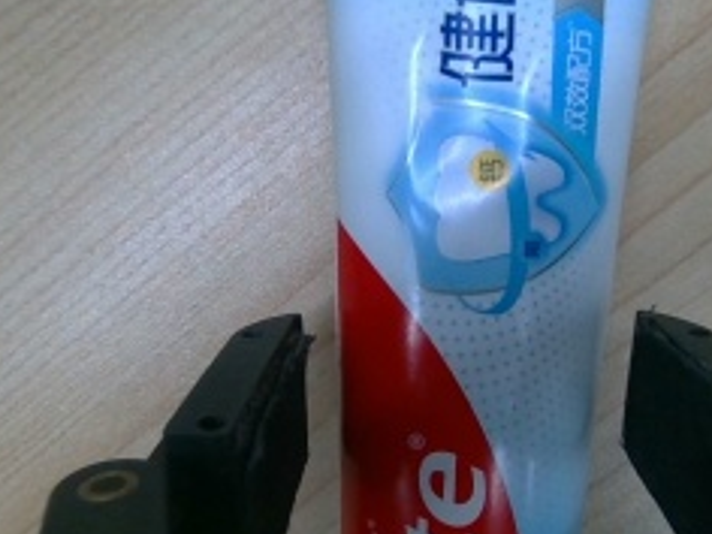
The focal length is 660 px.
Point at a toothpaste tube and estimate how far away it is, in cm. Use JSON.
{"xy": [487, 49], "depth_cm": 9.0}
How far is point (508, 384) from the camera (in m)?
0.093
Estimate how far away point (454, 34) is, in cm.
9.0
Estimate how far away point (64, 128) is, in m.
0.114
